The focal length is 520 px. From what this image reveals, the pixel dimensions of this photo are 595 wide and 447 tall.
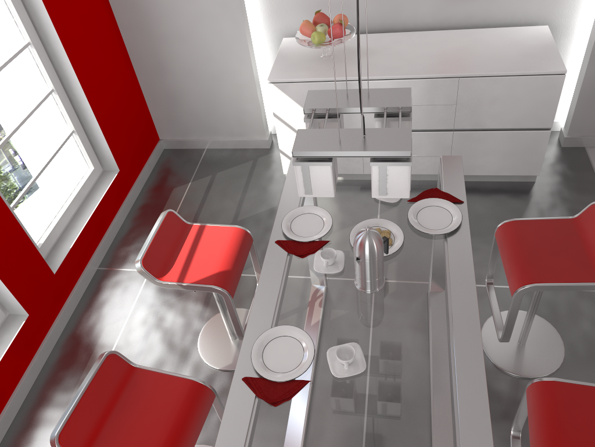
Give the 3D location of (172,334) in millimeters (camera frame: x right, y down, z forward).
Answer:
(-746, 663, 3072)

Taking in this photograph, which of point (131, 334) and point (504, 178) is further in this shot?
point (504, 178)

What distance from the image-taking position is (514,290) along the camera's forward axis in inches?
86.0

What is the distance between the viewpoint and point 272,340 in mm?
1777

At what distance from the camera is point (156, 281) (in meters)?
2.38

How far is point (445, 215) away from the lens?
2.11 m

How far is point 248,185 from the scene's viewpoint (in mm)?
3992

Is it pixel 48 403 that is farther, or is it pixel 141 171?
pixel 141 171

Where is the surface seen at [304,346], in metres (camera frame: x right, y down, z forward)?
(0.02, 0.42, 1.74)

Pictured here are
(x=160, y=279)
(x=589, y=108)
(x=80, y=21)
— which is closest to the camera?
(x=160, y=279)

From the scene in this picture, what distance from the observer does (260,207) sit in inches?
149

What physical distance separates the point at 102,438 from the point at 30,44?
2.35m

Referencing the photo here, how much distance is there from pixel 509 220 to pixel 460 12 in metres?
1.82

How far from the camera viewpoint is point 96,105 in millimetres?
3521

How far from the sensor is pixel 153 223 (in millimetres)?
3807

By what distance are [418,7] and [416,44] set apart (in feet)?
0.99

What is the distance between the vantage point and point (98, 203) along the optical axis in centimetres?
357

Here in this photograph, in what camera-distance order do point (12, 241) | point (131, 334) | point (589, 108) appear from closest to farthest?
1. point (12, 241)
2. point (131, 334)
3. point (589, 108)

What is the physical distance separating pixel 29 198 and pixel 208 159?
1.55 meters

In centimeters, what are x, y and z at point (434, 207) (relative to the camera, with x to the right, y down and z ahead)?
(57, -7, 215)

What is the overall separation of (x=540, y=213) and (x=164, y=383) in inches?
104

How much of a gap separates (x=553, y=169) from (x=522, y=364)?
65.8 inches
